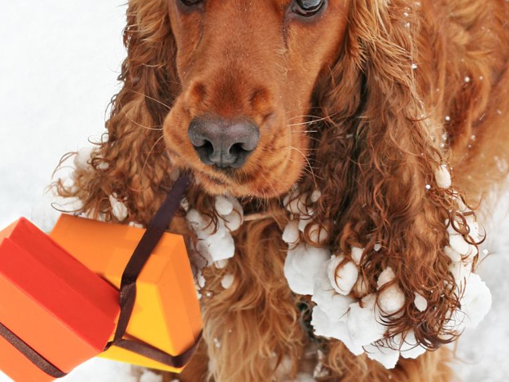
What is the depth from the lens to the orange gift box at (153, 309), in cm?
109.6
